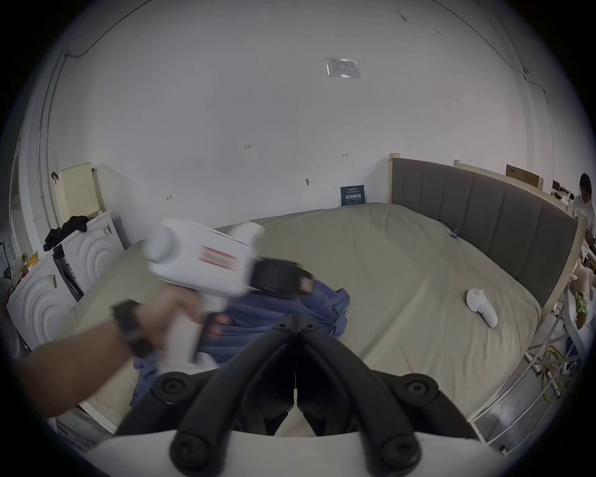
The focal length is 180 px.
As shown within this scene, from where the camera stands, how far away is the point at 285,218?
102.6cm

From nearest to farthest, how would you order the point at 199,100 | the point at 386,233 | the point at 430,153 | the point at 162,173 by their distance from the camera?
the point at 386,233, the point at 199,100, the point at 162,173, the point at 430,153

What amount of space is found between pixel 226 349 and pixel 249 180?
0.960 metres

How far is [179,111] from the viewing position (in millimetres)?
780

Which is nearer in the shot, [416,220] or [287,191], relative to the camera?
[416,220]

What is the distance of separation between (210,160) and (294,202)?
619 mm

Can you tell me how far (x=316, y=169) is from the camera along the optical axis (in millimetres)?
1065

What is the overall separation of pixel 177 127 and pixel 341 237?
1.220m

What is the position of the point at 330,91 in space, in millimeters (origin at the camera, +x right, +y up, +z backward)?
(205, 930, -844)

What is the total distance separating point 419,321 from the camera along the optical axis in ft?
1.054

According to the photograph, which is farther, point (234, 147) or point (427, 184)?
point (234, 147)

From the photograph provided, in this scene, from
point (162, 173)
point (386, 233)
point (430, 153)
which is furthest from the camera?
point (430, 153)

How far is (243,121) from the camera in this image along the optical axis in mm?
886

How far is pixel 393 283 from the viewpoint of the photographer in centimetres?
44.4

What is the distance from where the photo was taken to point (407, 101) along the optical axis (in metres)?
0.868

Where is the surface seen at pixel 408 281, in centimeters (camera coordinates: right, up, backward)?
(31.8, -12.2, -43.9)

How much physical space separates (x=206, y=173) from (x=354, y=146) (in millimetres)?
976

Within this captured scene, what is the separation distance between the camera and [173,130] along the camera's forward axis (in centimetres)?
82.9

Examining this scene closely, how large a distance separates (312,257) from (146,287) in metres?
0.698

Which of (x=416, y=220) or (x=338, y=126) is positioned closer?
(x=416, y=220)

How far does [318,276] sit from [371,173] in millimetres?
923

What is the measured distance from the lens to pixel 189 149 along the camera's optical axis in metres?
0.907

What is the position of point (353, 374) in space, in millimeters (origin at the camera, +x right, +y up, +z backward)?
(21, -50, -51)
